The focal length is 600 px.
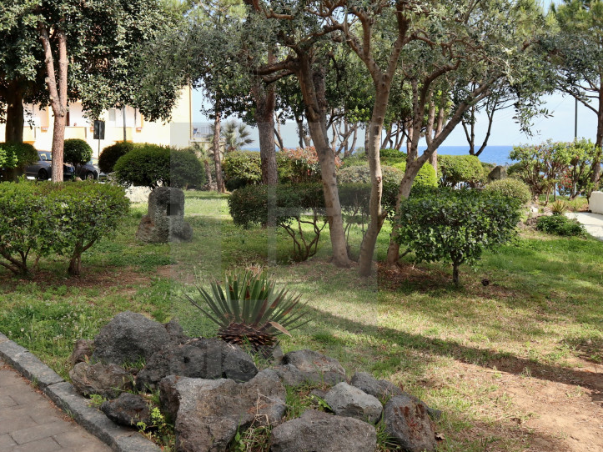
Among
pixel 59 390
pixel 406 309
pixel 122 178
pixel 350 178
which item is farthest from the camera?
pixel 122 178

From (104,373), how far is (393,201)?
19.1 ft

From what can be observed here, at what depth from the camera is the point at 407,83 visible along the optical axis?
34.2 ft

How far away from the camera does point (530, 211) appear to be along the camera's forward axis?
1430 centimetres

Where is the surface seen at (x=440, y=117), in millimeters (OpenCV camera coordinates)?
(5091, -4000, 22237)

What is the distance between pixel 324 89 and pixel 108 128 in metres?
33.9

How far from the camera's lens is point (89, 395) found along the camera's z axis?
3890 mm

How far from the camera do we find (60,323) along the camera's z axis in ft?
18.0

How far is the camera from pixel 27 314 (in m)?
5.81

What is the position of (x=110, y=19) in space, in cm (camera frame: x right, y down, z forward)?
(-522, -564, 1608)

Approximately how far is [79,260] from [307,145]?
1505 centimetres

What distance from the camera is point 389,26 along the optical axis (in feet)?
23.4

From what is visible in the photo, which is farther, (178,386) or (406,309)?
(406,309)

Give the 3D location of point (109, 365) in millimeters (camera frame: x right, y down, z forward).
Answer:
(-1296, 942, 4025)

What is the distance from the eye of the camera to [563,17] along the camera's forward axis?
23202mm

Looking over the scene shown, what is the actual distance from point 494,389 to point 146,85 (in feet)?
17.1

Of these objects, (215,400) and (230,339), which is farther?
(230,339)

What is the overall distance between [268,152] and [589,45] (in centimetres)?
610

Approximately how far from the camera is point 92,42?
16410mm

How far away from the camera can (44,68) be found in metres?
16.6

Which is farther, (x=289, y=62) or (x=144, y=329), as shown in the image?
(x=289, y=62)

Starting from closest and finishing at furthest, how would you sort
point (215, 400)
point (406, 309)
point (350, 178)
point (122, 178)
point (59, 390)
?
point (215, 400) → point (59, 390) → point (406, 309) → point (350, 178) → point (122, 178)

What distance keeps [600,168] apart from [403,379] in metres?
19.1
